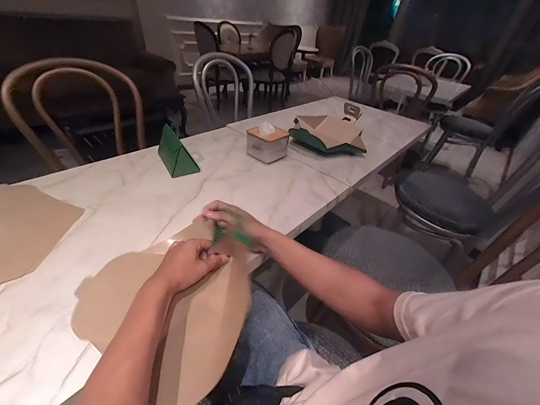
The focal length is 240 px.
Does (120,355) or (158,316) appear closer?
(120,355)

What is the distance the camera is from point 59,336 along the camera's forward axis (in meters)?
0.350

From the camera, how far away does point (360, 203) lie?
183.9 cm

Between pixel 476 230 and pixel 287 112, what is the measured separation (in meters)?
0.985

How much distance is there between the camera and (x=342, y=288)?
424mm

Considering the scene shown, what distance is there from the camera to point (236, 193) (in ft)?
2.099

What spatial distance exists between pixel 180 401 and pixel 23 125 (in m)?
1.007

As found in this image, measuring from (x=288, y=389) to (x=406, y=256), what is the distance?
24.65 inches

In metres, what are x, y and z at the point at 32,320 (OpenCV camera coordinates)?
(-0.362, 0.179, 0.368)

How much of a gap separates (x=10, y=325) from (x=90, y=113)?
7.310 ft

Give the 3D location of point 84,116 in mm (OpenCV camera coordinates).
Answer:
(-1538, -717, 1999)

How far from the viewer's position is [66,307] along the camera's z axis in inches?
15.14

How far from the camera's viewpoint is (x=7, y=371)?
1.040 feet

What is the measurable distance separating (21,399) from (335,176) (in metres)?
0.764

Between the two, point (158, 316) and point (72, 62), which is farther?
point (72, 62)

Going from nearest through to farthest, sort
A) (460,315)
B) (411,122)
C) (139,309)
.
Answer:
(460,315) < (139,309) < (411,122)

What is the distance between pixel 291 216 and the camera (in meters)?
0.602

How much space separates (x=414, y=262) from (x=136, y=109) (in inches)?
48.26

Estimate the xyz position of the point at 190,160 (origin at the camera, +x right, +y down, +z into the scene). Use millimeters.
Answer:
(-225, -120, 680)

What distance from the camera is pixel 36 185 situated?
62.0 cm

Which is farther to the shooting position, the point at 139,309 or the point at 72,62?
the point at 72,62

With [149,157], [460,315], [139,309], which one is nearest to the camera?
[460,315]

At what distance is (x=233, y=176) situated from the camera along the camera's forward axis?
718mm
